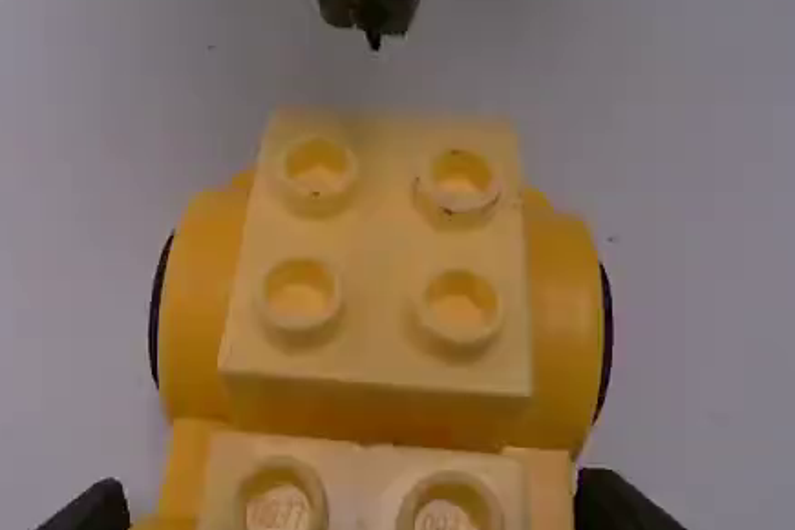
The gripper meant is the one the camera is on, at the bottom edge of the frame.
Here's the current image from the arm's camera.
> Are my finger tips less than 7 cm off from the yellow taxi at x=381, y=326?
Yep.
